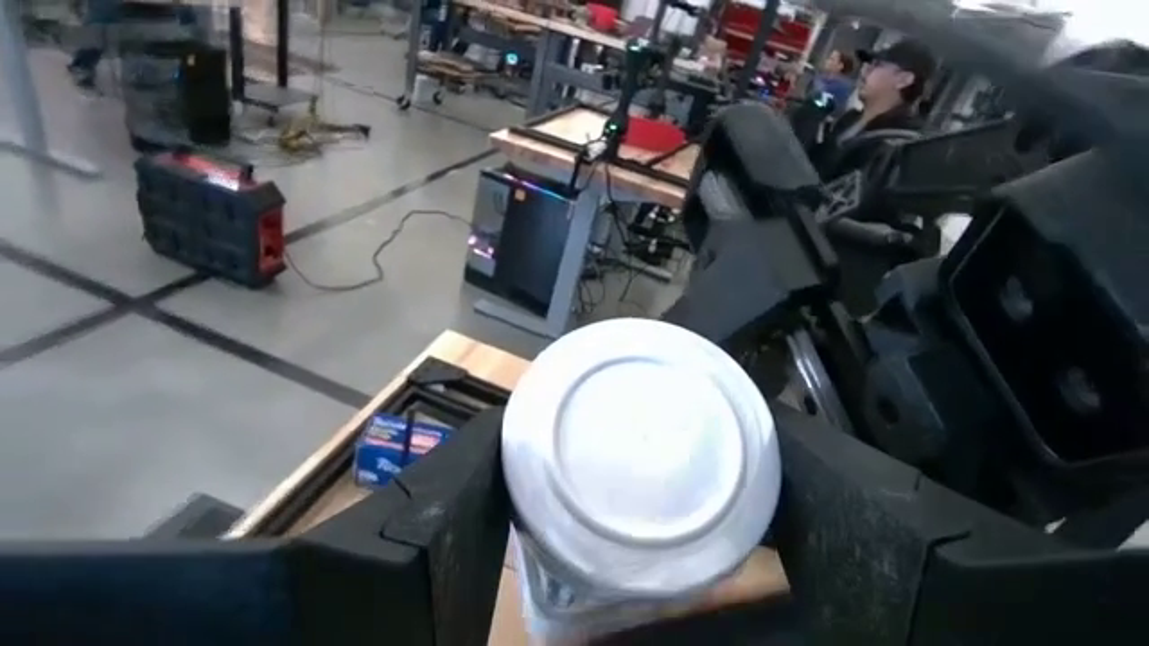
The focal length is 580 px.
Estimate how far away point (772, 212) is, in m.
0.149
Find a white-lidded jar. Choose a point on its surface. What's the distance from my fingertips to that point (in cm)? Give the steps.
Where the fingertips would meet: pixel (631, 429), depth ≈ 11.0 cm
White-lidded jar: pixel (643, 472), depth ≈ 8.7 cm
Forward = object depth − fingertip depth = 8.7 − 11.0 = -2.3 cm
Right of the fingertips ≈ 0.0 cm
Down from the fingertips ≈ 0.3 cm
Total distance = √(forward² + right² + down²) = √((-2.3)² + 0.0² + 0.3²) = 2.3 cm
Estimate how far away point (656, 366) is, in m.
0.097
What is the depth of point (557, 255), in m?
2.488
